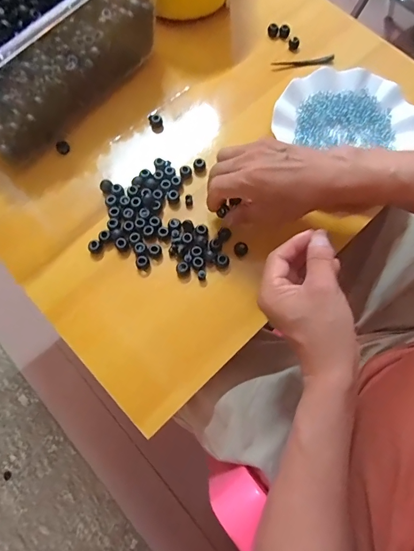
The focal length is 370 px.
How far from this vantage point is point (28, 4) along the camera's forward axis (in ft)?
1.540

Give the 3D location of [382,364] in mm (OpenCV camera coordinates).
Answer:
(196, 100, 400)

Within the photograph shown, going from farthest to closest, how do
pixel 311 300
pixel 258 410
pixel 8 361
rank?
pixel 8 361 > pixel 258 410 > pixel 311 300

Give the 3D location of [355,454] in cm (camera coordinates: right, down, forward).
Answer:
(12.8, 15.4, 30.7)

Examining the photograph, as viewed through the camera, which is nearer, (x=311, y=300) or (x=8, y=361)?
(x=311, y=300)

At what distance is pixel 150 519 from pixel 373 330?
0.620 metres

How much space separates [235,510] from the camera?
0.337 m

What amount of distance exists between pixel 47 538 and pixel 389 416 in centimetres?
76.6

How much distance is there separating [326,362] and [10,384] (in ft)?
2.664

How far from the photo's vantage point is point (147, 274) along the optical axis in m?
0.414

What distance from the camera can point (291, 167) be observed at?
343mm

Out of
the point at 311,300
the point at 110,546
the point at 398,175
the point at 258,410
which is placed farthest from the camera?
the point at 110,546

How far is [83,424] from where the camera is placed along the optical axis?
2.664 feet

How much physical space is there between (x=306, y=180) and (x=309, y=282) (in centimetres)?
10.7

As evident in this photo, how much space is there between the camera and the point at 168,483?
0.785 m

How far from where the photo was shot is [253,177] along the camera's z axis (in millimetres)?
340

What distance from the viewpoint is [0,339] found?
0.890m

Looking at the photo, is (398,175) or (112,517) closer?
(398,175)

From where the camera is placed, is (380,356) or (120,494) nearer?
(380,356)

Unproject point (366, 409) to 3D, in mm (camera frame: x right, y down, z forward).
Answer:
(147, 124, 331)

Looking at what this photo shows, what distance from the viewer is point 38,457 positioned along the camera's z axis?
80.4 centimetres

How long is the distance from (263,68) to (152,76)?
0.509 feet

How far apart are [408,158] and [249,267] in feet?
0.632
